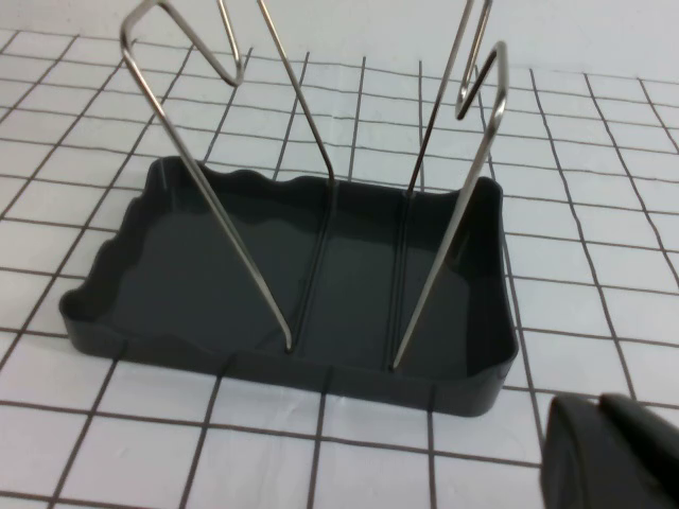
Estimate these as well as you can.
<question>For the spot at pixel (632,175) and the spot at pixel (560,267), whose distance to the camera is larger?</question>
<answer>the spot at pixel (632,175)</answer>
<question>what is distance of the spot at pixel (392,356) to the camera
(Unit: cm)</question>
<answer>around 32.2 centimetres</answer>
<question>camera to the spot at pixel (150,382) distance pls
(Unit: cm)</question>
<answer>around 29.9 centimetres</answer>
